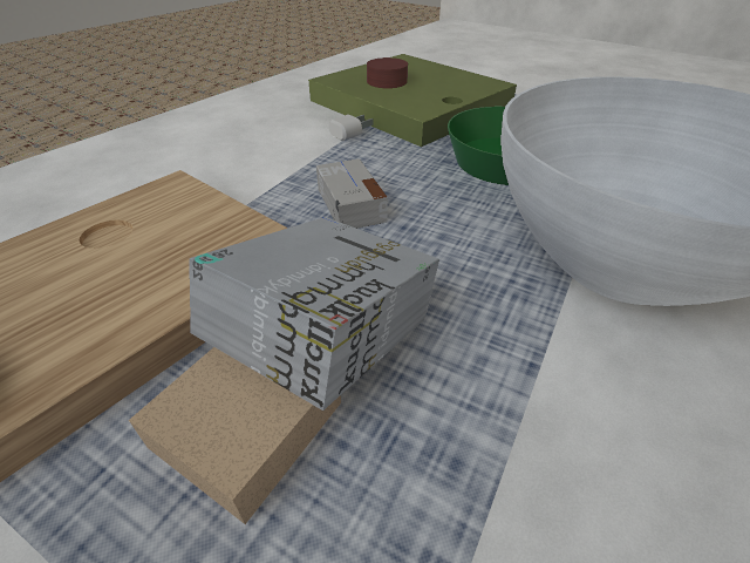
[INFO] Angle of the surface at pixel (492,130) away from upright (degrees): 22°
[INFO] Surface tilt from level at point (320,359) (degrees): 72°
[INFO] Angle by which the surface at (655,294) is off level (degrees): 53°
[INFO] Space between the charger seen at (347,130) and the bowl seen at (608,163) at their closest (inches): 6.9 inches
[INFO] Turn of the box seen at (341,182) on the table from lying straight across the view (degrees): 70°
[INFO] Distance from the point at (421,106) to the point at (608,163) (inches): 7.2 inches
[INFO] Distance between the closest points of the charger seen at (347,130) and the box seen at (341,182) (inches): 3.0 inches
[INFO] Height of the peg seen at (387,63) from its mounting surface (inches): 0.7 inches
